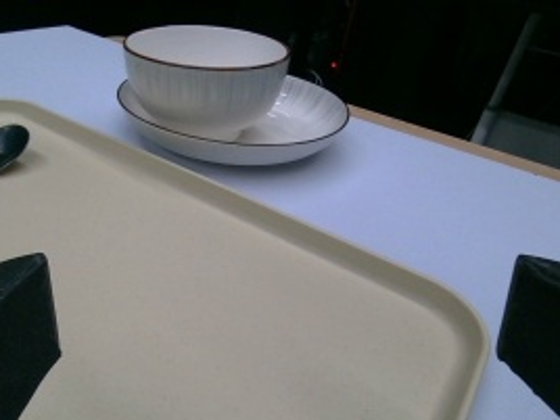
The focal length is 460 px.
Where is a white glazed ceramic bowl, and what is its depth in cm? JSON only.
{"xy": [207, 72], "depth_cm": 27.2}
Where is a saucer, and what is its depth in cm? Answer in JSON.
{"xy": [299, 128], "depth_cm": 37.5}
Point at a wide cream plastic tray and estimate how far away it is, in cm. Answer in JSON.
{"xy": [264, 375], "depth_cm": 18.1}
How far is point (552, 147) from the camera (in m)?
1.435
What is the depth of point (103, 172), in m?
0.297
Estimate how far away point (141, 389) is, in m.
0.171
